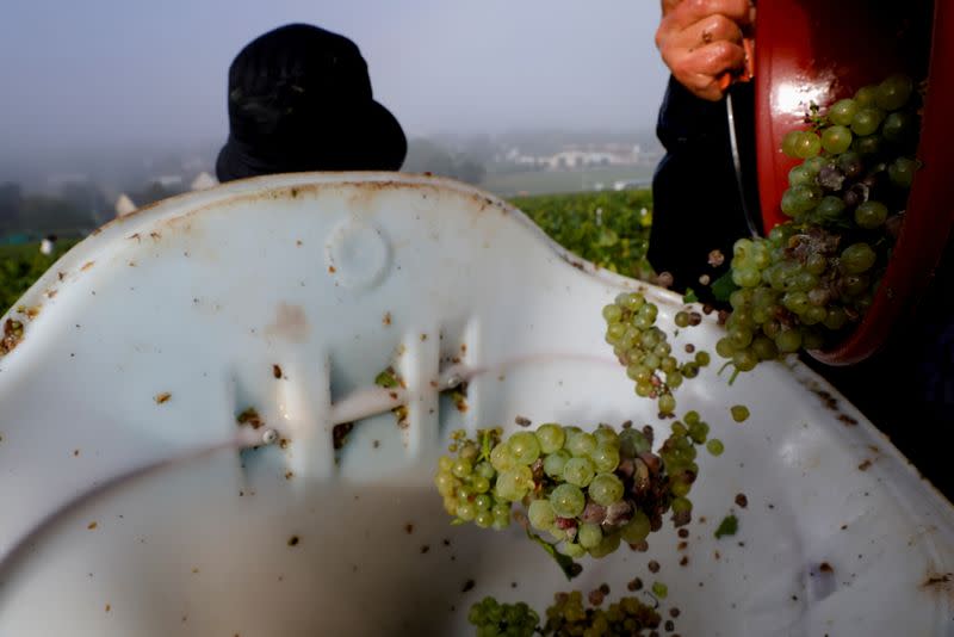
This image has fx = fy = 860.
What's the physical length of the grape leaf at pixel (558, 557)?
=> 4.5 cm
